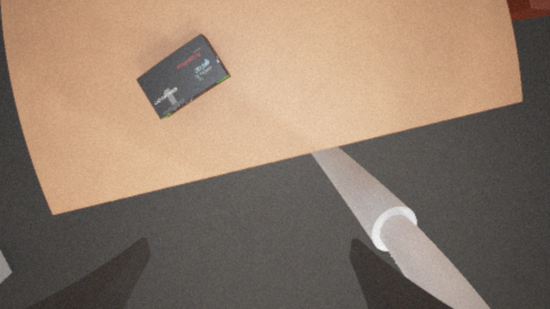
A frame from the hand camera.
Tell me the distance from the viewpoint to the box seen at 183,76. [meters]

around 0.378m

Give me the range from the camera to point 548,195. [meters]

around 1.583m

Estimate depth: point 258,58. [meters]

around 0.422m

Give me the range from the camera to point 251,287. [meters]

around 1.588m

